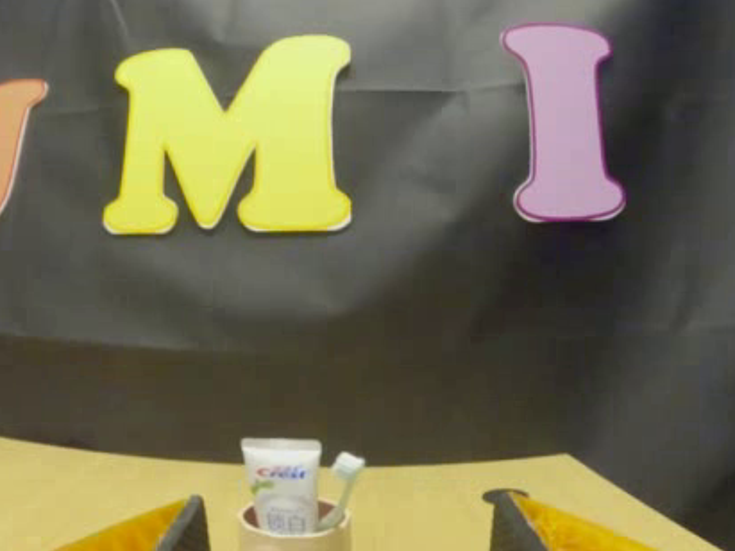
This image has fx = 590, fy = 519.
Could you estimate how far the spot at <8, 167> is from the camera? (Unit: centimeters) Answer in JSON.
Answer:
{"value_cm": 78.5}
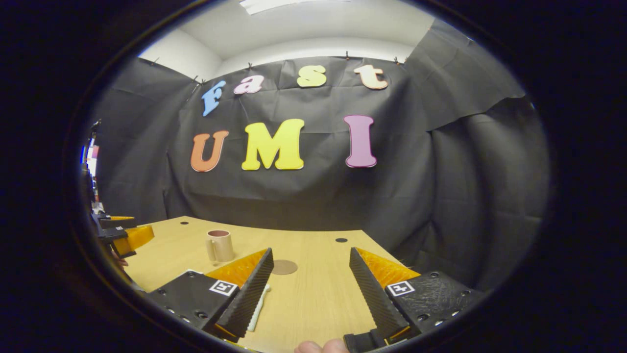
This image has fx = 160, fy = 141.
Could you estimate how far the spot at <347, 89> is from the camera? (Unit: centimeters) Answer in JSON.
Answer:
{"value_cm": 81.5}
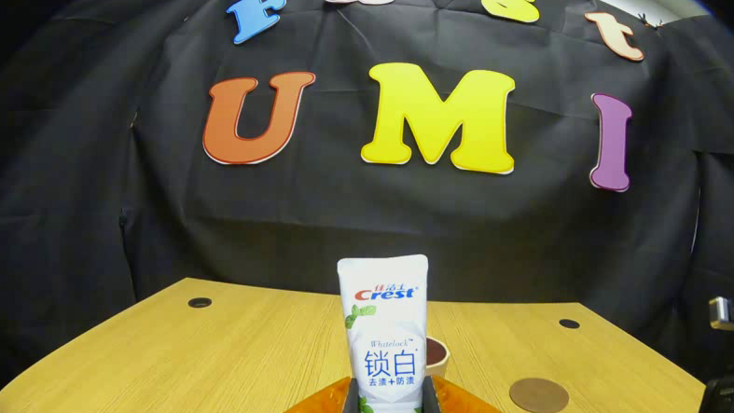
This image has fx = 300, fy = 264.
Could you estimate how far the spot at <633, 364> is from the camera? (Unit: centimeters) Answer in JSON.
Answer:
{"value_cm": 27.5}
